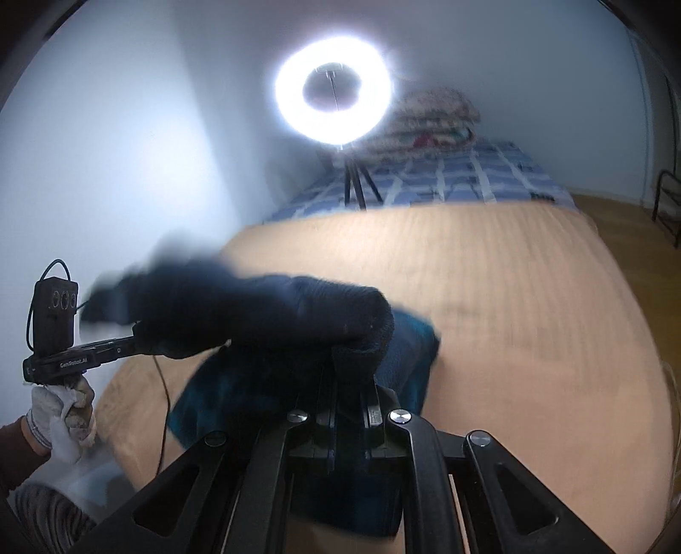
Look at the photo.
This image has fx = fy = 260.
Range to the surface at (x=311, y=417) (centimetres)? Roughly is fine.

8

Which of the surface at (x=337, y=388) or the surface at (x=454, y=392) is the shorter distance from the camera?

surface at (x=337, y=388)

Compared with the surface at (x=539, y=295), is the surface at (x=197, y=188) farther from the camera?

Yes.

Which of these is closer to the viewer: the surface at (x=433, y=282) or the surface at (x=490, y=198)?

surface at (x=433, y=282)

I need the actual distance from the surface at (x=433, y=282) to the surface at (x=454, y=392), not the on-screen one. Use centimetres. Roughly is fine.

18

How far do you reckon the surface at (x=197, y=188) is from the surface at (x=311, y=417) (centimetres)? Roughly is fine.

78

